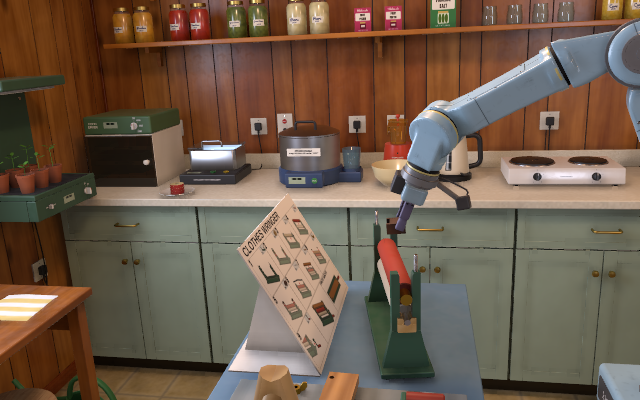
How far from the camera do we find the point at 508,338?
7.884 ft

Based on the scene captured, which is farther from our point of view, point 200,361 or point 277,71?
point 277,71

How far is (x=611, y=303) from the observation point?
2287mm

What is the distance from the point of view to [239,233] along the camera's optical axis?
2.498m

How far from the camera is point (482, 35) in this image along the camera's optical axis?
8.747 feet

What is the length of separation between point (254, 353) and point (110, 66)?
2288mm

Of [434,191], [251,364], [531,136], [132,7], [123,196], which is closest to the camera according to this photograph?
[251,364]

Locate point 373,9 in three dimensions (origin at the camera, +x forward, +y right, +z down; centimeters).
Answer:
(272.0, 25.4, -90.3)

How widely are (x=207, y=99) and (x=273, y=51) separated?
0.433 meters

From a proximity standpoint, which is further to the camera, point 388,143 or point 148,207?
point 388,143

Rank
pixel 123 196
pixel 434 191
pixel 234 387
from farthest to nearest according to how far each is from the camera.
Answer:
pixel 123 196 → pixel 434 191 → pixel 234 387

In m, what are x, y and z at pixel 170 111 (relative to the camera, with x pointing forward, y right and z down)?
(2.829, -0.737, -0.436)

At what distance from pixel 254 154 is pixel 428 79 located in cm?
95.5

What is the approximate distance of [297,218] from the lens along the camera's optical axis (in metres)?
1.457

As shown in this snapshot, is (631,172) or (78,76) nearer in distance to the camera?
(631,172)

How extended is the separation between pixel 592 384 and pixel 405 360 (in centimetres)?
166.3

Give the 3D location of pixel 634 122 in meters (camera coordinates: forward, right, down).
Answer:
(0.857, 0.469, -0.116)

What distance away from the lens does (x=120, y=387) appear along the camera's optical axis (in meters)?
2.699

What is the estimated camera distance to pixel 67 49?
2762mm

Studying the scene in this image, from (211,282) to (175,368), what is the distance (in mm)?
565

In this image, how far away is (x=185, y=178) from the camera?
270.8 centimetres

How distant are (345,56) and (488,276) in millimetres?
1245

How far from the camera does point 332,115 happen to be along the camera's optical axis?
2889mm
